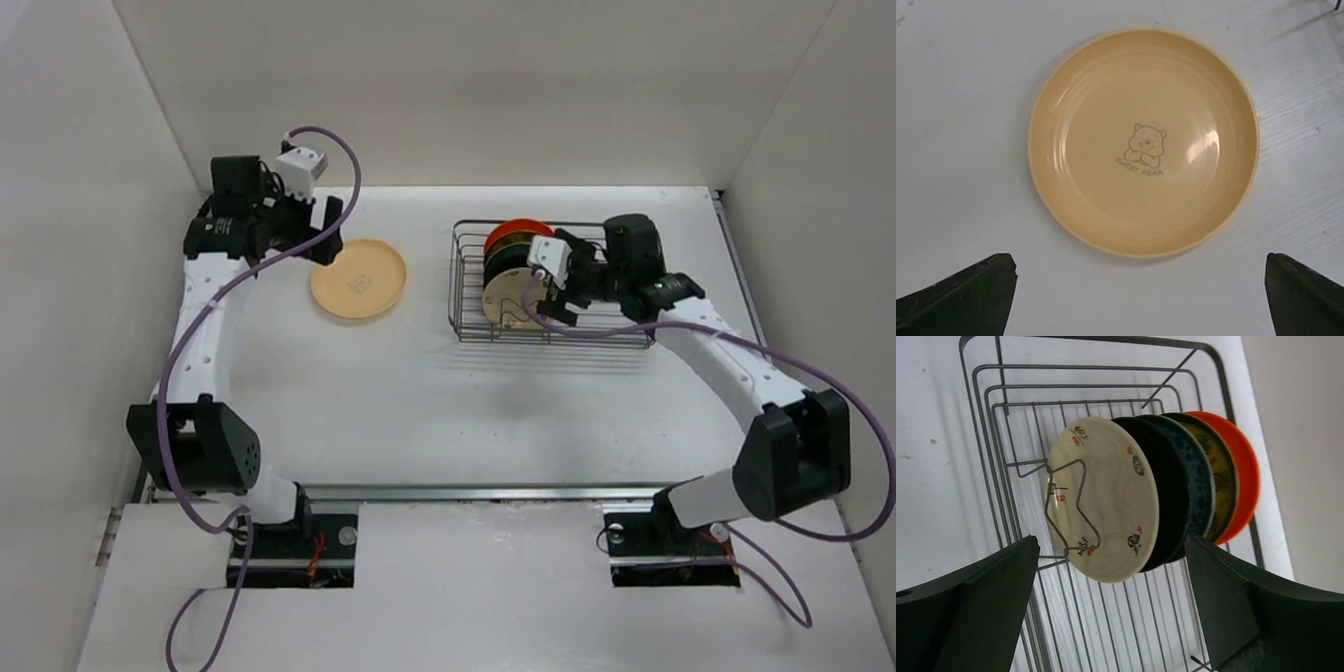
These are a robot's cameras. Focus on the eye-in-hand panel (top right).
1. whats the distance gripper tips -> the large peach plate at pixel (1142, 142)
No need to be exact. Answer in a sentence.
The separation between the fingertips and the large peach plate at pixel (1142, 142) measures 26 cm.
